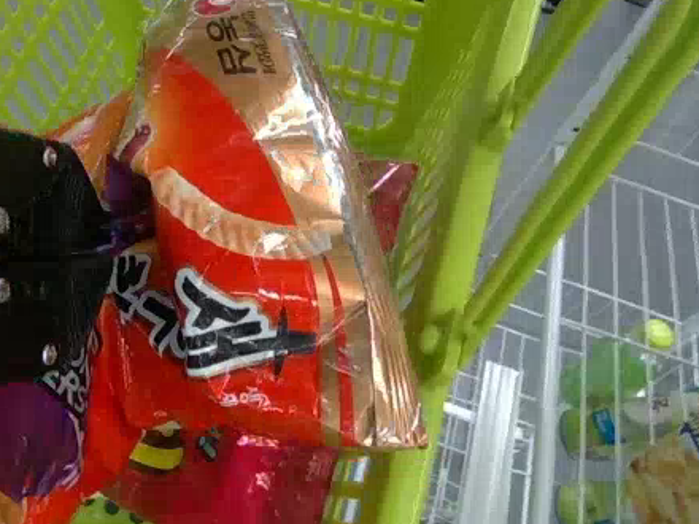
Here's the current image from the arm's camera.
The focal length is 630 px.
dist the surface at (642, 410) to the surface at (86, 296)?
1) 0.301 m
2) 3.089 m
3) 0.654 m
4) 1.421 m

3) 0.654 m

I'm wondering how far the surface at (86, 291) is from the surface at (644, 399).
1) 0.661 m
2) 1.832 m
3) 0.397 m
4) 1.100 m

1) 0.661 m

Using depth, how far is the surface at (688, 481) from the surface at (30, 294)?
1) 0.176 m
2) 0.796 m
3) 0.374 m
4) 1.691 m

3) 0.374 m

